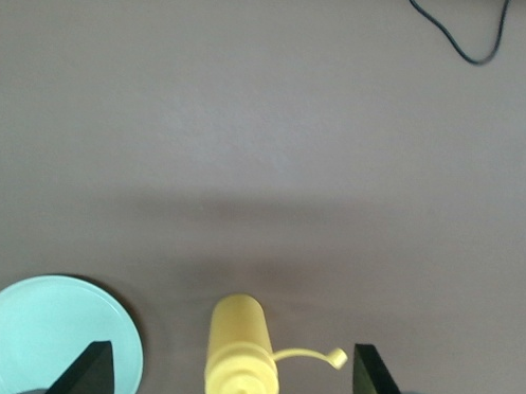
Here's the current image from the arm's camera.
- how far forward along the tool axis is the mint-green plate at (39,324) relative to the finger tips
- 314 mm
- With respect to the gripper, is the mint-green plate located on the left or on the right?
- left
- Tell me whether the jaws would still fall short of the yellow plastic squeeze bottle once pushed 400 mm along their axis.
- nope
